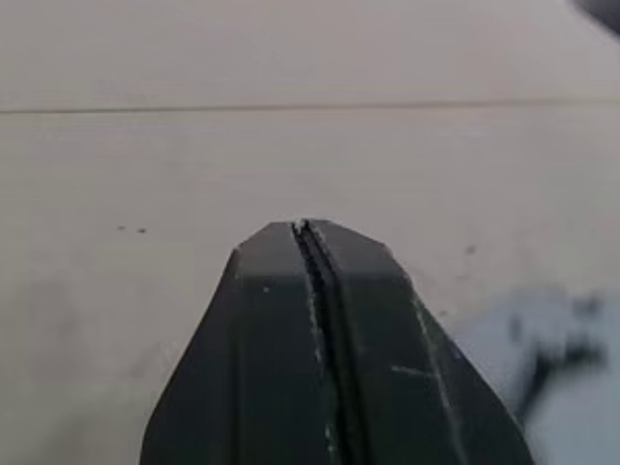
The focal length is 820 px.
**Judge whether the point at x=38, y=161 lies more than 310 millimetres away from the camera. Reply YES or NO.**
NO.

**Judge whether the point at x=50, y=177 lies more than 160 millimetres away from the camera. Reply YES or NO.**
YES.

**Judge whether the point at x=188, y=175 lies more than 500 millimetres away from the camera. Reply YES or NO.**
NO.

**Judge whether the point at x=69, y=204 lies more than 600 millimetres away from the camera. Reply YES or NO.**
NO.

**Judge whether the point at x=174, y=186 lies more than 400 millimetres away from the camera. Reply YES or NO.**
NO.

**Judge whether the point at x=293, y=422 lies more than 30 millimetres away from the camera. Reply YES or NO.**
YES.

